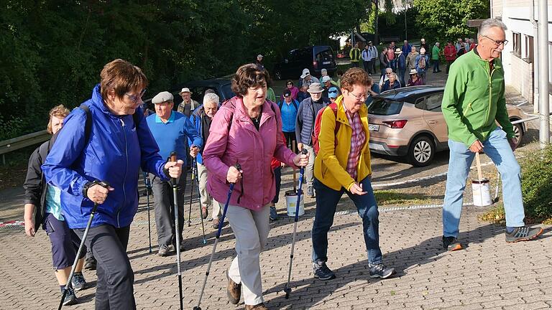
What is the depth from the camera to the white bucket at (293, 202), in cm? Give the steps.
Opposite edges: (294, 190), (294, 217)
True size across the line of sight ≈ 38.7 cm
Size in pixels = 217 − 190 = 27 px
Focal length ≈ 750 px
Distance from the camera = focal length × true size / size in pixels = 750 × 38.7 / 27 = 1075.0 cm
